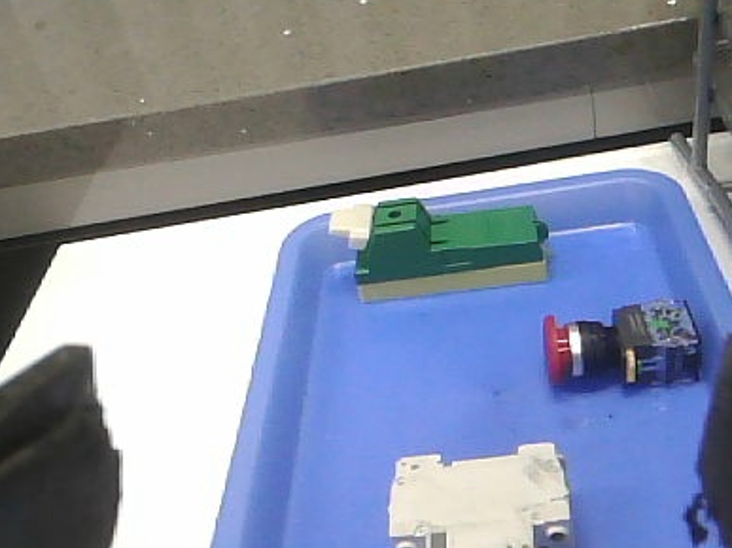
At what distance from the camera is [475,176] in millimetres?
685

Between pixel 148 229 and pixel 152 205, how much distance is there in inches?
0.79

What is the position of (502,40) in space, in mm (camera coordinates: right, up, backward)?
(98, 168, -654)

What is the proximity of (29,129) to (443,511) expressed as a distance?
0.452m

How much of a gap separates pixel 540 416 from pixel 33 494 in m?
0.414

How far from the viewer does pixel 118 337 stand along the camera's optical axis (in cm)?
62.2

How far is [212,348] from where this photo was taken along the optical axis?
1.940 ft

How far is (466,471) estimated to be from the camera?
0.416 metres

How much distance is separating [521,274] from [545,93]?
16.2cm

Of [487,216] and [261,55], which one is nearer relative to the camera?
[487,216]

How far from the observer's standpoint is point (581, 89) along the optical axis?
65.4cm

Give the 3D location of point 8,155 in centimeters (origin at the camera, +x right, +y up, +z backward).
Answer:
(-26.3, 8.8, -69.8)

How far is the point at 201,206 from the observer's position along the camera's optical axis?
0.727 meters

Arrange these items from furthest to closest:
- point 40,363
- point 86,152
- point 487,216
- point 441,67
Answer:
point 86,152
point 441,67
point 487,216
point 40,363

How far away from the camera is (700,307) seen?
1.615 ft

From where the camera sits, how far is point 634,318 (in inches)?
18.99

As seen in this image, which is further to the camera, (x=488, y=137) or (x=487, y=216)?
(x=488, y=137)

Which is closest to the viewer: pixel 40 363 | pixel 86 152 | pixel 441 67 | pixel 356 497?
pixel 40 363

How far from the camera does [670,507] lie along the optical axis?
1.384 feet

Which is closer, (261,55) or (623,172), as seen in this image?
(623,172)

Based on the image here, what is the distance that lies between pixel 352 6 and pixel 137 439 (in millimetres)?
409

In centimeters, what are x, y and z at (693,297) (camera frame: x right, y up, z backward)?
(17.9, -1.3, -50.3)

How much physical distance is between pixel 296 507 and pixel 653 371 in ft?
0.630
